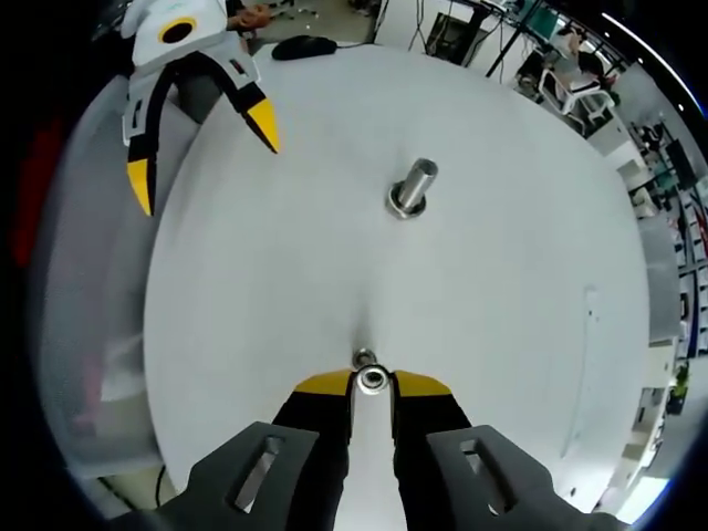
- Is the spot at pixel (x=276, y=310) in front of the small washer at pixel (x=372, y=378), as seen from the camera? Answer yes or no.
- No
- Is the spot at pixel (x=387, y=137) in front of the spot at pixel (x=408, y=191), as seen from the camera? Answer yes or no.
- No
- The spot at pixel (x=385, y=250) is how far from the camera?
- Approx. 208 mm
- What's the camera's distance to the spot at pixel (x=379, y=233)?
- Approx. 211 mm
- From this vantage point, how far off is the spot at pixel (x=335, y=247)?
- Approx. 204 mm
